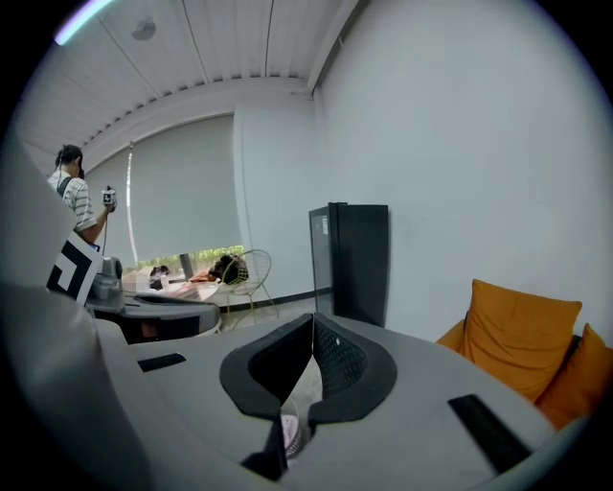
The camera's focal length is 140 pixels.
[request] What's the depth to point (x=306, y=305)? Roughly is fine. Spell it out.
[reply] One hundred sixty-one centimetres
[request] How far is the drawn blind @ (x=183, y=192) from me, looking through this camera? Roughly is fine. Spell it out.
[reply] One hundred thirty-four centimetres
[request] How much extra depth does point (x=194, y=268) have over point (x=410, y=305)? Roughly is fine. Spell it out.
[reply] Eighty-six centimetres
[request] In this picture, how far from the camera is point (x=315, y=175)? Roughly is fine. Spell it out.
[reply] One hundred fifty-eight centimetres
